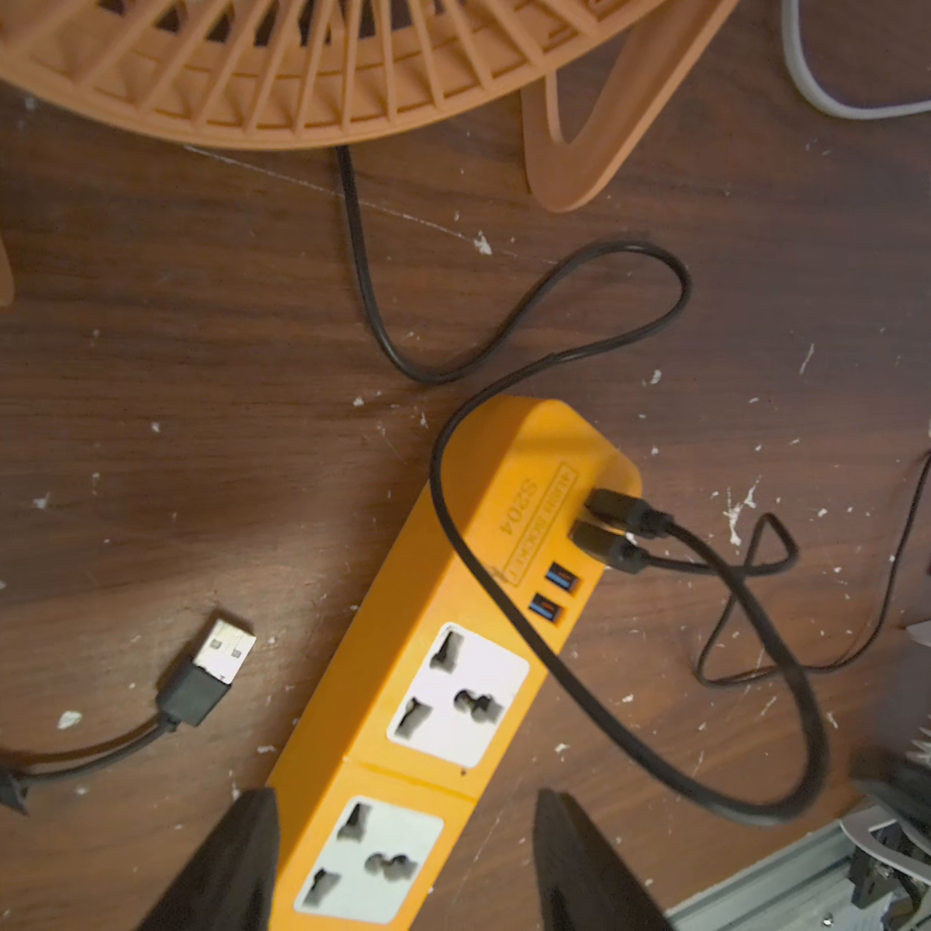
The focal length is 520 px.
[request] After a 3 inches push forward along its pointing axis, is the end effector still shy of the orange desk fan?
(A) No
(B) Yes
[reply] A
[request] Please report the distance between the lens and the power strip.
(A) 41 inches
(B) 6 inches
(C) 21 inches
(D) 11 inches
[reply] B
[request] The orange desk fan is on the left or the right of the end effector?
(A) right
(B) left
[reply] B
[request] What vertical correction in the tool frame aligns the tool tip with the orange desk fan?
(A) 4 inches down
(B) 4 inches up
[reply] B
